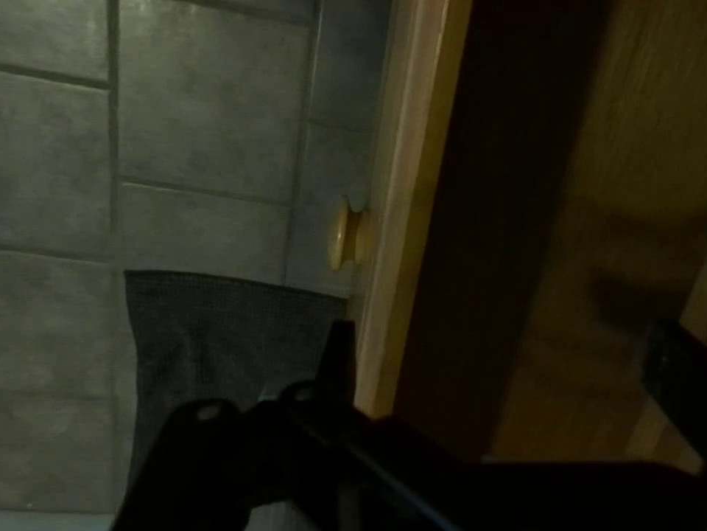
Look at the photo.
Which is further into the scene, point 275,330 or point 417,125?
point 275,330

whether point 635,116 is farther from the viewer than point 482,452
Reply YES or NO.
NO

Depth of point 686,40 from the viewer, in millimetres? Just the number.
345

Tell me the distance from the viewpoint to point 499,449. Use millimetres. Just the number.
469

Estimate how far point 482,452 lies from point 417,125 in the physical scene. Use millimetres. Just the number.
343

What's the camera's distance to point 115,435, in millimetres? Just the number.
1228

